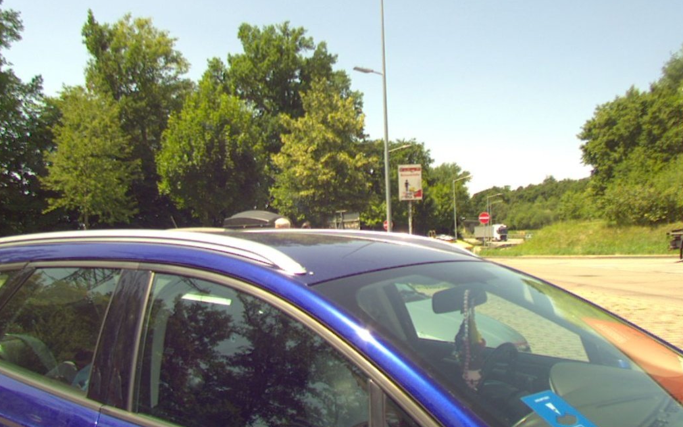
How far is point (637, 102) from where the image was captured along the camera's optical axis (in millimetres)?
48990

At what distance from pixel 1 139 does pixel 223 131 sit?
43.1 feet

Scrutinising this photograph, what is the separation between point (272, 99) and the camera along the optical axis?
235 ft

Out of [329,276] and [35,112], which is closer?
[329,276]

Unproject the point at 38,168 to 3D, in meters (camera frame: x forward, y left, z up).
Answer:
(36.31, 17.35, 2.50)

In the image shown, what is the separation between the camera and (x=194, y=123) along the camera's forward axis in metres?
34.6

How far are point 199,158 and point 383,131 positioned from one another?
11.5 m

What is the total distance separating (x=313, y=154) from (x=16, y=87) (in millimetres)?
27056

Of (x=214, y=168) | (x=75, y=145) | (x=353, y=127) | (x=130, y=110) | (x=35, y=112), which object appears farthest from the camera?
(x=130, y=110)

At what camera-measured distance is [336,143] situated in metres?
24.3

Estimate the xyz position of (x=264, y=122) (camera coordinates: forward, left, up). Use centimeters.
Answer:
(6874, 818, 932)

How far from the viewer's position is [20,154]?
118ft

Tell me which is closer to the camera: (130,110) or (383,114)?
(383,114)

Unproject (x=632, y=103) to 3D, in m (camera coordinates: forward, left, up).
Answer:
(49.87, -20.99, 7.74)

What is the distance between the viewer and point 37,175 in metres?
36.2

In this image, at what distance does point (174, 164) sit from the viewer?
1343 inches

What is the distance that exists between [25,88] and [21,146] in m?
5.58

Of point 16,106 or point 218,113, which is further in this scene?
point 16,106

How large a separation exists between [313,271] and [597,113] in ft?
179

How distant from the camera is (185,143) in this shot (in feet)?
113

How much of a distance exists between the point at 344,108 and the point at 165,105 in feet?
96.5

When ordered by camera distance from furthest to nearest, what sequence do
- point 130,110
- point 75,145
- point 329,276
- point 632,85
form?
1. point 632,85
2. point 130,110
3. point 75,145
4. point 329,276

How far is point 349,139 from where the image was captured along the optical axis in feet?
80.5
